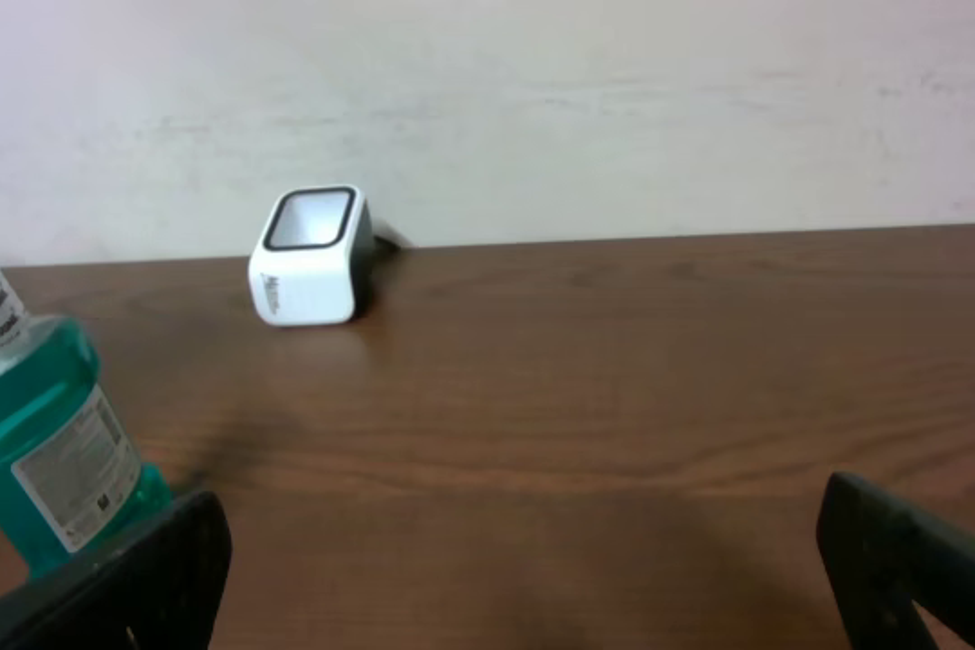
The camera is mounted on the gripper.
Query: What's the distance from the claw tips to the bottle?
Options: 24.8 centimetres | 11.5 centimetres
Result: 24.8 centimetres
Query: Is the white label near [76, 475] still farther away than 27 centimetres along the line the tool tip is pointing?
Options: Yes | No
Result: No
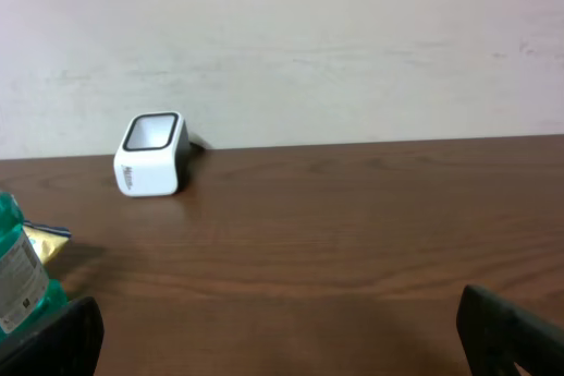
Query: What's the distance from the claw tips to the white label near [10, 287]?
Options: 15.0 centimetres | 25.8 centimetres
Result: 25.8 centimetres
